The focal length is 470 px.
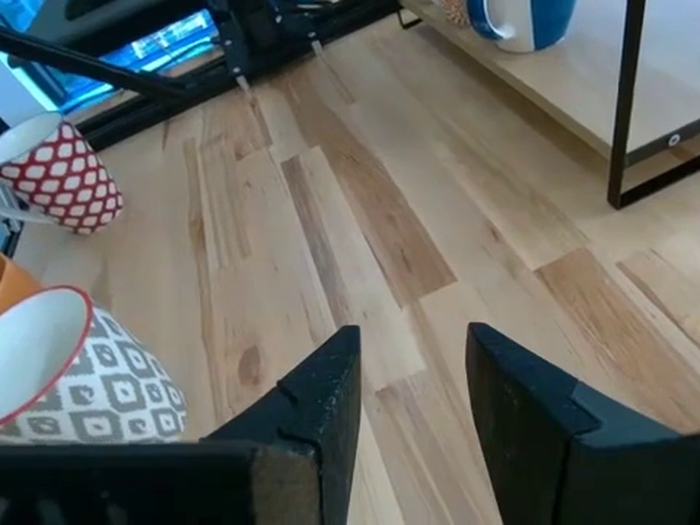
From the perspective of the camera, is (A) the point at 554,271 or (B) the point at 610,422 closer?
(B) the point at 610,422

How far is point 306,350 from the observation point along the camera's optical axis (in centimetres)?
32.1

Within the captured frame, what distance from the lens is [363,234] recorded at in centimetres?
37.6

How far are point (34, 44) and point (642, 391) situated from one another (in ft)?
2.275

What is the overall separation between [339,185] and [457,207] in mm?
116

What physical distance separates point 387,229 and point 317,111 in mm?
221

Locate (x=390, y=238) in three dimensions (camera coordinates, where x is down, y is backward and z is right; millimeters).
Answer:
(-18, -363, 31)

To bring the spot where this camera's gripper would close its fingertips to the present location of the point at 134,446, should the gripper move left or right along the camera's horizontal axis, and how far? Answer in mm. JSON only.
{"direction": "left", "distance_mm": 32}

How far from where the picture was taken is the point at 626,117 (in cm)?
25.4

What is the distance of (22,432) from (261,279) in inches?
7.36

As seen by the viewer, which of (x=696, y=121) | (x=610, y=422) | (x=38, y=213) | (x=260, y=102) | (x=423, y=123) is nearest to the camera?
(x=610, y=422)

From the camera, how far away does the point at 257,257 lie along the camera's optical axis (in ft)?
1.314

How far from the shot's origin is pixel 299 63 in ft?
2.053

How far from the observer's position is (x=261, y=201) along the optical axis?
45.0 cm

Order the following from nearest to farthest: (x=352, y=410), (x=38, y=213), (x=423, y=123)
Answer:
(x=352, y=410), (x=423, y=123), (x=38, y=213)

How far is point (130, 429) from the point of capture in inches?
10.66

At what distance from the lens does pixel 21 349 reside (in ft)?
0.920

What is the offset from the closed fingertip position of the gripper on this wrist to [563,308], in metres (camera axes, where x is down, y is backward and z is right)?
(0.009, -0.169, 0.113)

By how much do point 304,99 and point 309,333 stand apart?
32.9 cm

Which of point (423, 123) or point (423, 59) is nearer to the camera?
point (423, 123)

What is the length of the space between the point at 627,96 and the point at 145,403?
318 millimetres

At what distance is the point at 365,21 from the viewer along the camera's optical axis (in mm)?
635

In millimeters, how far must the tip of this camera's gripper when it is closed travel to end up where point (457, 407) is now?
171

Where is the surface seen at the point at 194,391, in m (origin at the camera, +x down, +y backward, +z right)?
(0.089, -0.331, -0.107)

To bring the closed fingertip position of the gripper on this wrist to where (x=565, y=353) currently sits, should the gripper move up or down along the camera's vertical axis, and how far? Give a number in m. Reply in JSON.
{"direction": "down", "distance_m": 0.032}

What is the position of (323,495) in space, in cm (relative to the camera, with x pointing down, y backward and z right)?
(3.1, -6.3, -0.4)

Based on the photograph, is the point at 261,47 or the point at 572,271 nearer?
the point at 572,271
